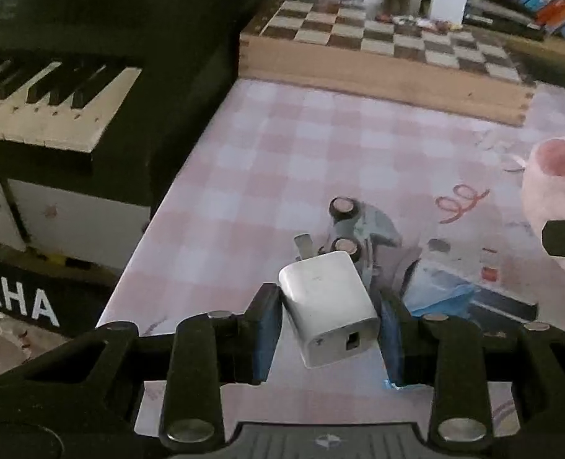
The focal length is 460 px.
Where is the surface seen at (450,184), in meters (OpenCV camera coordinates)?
(0.126, -0.033, 0.332)

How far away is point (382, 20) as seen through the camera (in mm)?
457

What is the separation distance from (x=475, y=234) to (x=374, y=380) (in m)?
0.136

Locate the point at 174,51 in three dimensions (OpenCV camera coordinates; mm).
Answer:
(-101, -160, 393)

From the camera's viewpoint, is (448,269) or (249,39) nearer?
(448,269)

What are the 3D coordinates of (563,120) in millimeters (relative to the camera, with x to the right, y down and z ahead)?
(305, -115, 429)

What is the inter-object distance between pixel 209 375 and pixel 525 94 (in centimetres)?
41.5

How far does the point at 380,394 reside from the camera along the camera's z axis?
21.1 cm

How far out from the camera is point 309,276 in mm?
146

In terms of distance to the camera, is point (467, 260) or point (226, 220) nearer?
point (467, 260)

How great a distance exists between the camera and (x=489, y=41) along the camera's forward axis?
449 mm

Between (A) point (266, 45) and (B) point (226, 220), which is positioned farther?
(A) point (266, 45)

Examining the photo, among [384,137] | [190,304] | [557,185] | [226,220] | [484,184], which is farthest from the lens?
[384,137]

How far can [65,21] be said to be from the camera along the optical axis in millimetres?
433

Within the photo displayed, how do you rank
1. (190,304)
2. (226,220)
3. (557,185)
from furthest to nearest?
(226,220) → (190,304) → (557,185)

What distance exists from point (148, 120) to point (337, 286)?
252 mm

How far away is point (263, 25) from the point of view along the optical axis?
42.1cm

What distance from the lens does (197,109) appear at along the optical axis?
36.9 cm

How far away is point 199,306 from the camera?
24.3cm

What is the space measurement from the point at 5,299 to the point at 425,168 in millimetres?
736

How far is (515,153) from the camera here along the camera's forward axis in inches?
14.64

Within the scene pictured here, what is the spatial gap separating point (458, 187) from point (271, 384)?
0.208 meters

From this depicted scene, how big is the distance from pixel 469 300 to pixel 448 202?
0.124 meters
